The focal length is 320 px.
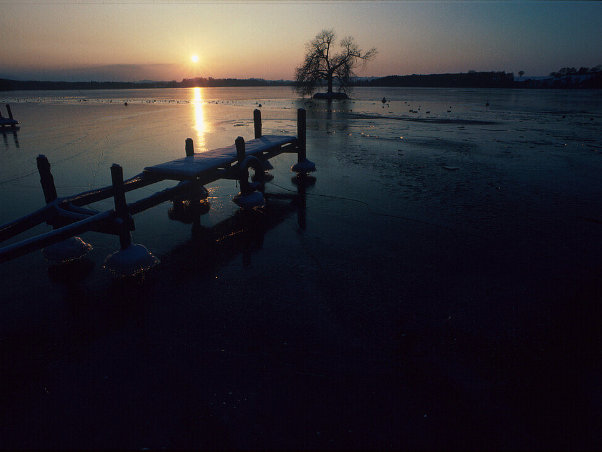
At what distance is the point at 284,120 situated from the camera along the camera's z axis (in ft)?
73.1

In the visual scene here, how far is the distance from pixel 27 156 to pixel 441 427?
15303 millimetres

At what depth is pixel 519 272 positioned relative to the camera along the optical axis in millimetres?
4293

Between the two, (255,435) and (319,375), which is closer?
(255,435)

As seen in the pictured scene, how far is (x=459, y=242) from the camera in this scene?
5.15 m

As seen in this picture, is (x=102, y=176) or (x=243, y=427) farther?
(x=102, y=176)

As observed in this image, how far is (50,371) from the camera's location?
114 inches

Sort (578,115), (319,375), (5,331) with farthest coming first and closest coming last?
(578,115), (5,331), (319,375)

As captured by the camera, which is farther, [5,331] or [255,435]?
[5,331]

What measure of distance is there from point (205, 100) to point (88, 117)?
109ft

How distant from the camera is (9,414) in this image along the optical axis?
2.52m

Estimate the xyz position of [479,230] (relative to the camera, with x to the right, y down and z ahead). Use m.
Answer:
(3.05, 0.08, 5.54)

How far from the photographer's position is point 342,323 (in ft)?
11.2

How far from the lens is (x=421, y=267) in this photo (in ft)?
14.7

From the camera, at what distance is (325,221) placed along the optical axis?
6138 millimetres

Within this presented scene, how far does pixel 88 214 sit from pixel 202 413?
141 inches

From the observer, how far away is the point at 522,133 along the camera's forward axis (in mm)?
15715

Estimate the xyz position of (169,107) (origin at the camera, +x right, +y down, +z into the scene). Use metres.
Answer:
(-15.18, -13.62, 37.24)

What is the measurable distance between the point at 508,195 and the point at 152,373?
7689mm

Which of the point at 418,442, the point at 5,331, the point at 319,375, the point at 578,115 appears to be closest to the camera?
the point at 418,442

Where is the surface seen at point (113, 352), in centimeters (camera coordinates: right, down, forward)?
(-178, 120, 308)

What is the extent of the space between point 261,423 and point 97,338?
6.55ft

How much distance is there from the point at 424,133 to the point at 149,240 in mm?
15187
